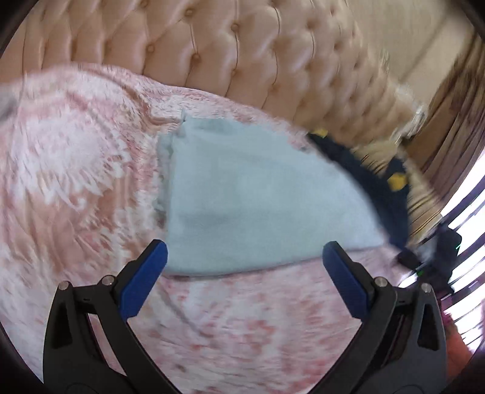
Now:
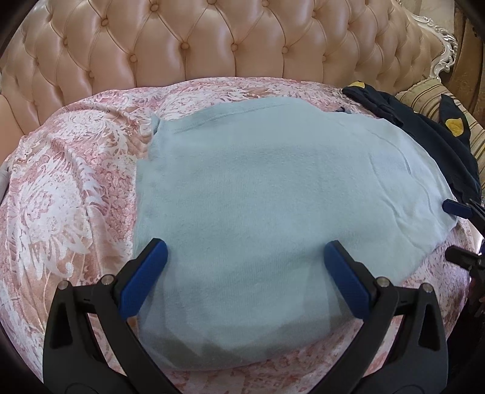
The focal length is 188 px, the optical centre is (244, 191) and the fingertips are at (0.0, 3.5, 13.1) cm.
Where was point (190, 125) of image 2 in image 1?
[206, 127]
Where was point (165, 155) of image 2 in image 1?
[184, 143]
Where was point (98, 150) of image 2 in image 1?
[118, 119]
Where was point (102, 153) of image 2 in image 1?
[123, 123]
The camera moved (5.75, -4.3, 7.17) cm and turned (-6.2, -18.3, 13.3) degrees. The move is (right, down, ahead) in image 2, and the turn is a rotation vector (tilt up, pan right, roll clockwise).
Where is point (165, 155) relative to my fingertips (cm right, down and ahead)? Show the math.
Match in image 1: (184, 143)
Lens distortion: small
Corrected for the turn = (184, 143) rotated by (6.2, 18.3, -13.3) degrees = (233, 132)
Disparity in x = 233 − 165 = 68 px
Pixels from centre = 233 − 244 = -11 px
Depth = (focal length × move right − pixels from centre × move ahead) / disparity = (188 × 5.75 − (-11) × 7.17) / 68 = (1081 − (-78.87)) / 68 = 1159.87 / 68 = 17.1 cm
Right of the camera ≈ -7.8 cm
Down from the camera ≈ -3.5 cm
Offset = (right, down, depth) − fingertips = (-7.8, -3.5, 17.1) − (0.0, 3.5, 13.1) = (-7.8, -7.0, 4.0) cm
Between the fingers? no
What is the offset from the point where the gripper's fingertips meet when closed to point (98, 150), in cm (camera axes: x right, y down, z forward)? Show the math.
Match in image 1: (118, 119)
Lens distortion: noticeable, but triangulation still works here
Corrected for the turn = (118, 119) rotated by (6.2, 18.3, -13.3) degrees = (175, 129)
Disparity in x = 175 − 98 = 77 px
Pixels from centre = 175 − 244 = -69 px
Depth = (focal length × move right − pixels from centre × move ahead) / disparity = (188 × 5.75 − (-69) × 7.17) / 77 = (1081 − (-494.73)) / 77 = 1575.73 / 77 = 20.5 cm
Right of the camera ≈ -21.1 cm
Down from the camera ≈ -5.8 cm
Offset = (right, down, depth) − fingertips = (-21.1, -5.8, 20.5) − (0.0, 3.5, 13.1) = (-21.1, -9.3, 7.4) cm
Between the fingers? no
